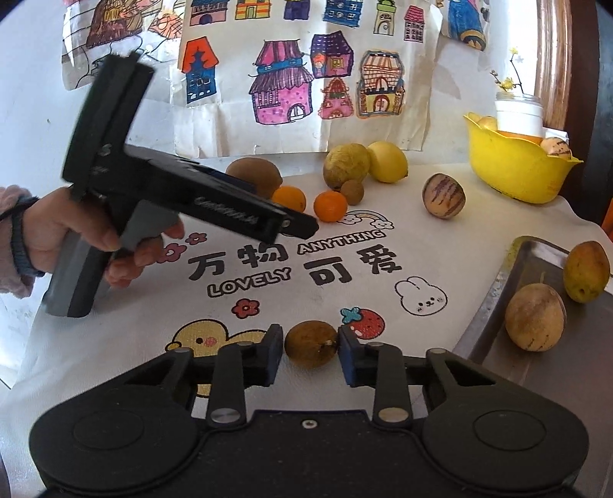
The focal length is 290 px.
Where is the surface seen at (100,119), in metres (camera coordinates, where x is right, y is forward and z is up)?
(-0.097, 0.094, 0.067)

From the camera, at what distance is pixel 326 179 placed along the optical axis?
1.075ft

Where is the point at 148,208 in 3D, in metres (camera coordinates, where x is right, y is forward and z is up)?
(-0.104, 0.161, 0.035)

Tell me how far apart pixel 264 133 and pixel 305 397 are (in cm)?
29.7

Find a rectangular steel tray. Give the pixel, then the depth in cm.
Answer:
[494,303], 17.3 cm

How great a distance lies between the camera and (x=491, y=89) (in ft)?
1.22

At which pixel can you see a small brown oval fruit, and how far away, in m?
(311, 344), 0.123 m

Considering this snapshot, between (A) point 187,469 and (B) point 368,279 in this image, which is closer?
(A) point 187,469

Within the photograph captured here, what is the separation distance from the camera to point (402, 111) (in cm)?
36.1

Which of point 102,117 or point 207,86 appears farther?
point 207,86

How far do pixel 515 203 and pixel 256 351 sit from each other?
41.1cm

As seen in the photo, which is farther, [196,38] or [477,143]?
[477,143]

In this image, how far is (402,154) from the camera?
34.2 cm

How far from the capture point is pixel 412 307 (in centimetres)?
19.0

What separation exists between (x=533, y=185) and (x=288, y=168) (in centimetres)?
34.8

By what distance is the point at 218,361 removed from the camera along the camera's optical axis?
0.08 metres

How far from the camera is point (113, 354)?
0.494ft

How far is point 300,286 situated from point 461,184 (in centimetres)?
31.5

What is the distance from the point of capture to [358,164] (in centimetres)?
31.9

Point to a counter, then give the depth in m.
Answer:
(479, 245), 0.251 m
